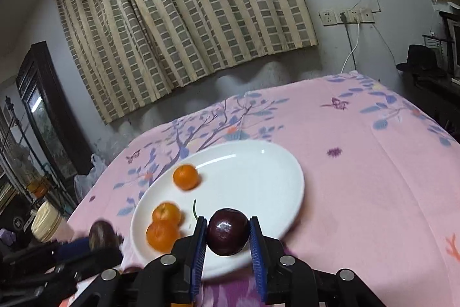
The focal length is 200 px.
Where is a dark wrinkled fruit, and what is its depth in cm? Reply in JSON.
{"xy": [227, 228], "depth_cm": 10.9}
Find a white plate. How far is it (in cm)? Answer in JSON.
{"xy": [255, 177], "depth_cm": 30.0}
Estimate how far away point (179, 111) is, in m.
1.17
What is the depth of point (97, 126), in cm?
132.1
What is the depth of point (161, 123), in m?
1.23
